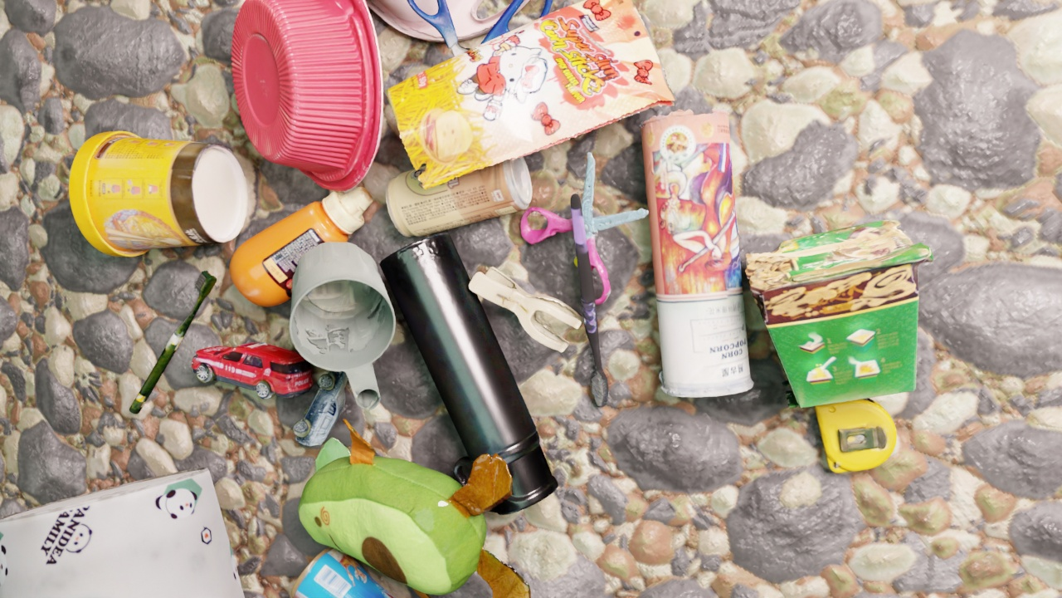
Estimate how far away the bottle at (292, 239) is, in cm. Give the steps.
Edges: (363, 186), (249, 301)
Real size parallel to the image plane: about 15.1 cm
Size in pixels = sqrt((363 - 249)^2 + (301 - 186)^2) = 162 px
Focal length: about 760 px
Depth = focal length * real size / size in pixels = 760 * 15.1 / 162 = 70.8 cm
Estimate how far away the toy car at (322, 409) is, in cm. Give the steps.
Edges: (342, 372), (303, 446)
Real size parallel to the image plane: about 8.0 cm
Size in pixels = sqrt((342 - 303)^2 + (446 - 372)^2) = 84 px
Depth = focal length * real size / size in pixels = 760 * 8.0 / 84 = 72.4 cm
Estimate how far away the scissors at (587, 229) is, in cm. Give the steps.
Edges: (525, 211), (608, 297)
Real size parallel to the image plane: about 10.0 cm
Size in pixels = sqrt((608 - 525)^2 + (297 - 211)^2) = 120 px
Depth = focal length * real size / size in pixels = 760 * 10.0 / 120 = 63.3 cm
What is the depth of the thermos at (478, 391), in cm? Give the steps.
Edges: (414, 242), (517, 510)
Real size parallel to the image plane: about 25.3 cm
Size in pixels = sqrt((517 - 414)^2 + (510 - 242)^2) = 287 px
Depth = focal length * real size / size in pixels = 760 * 25.3 / 287 = 67.0 cm
